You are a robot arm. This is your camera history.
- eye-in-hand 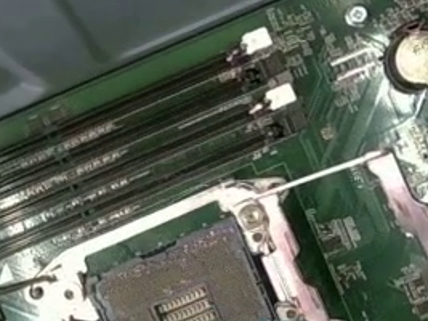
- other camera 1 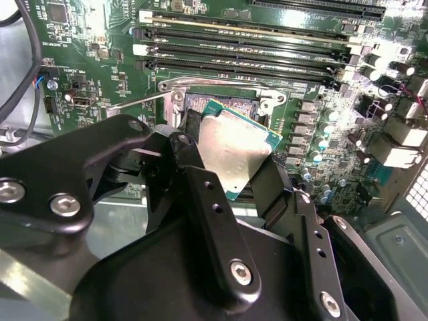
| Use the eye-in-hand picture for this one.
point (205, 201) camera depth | 0.23 metres. |
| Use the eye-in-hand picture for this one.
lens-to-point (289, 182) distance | 0.23 metres. |
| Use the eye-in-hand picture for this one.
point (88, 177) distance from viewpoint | 0.23 metres. |
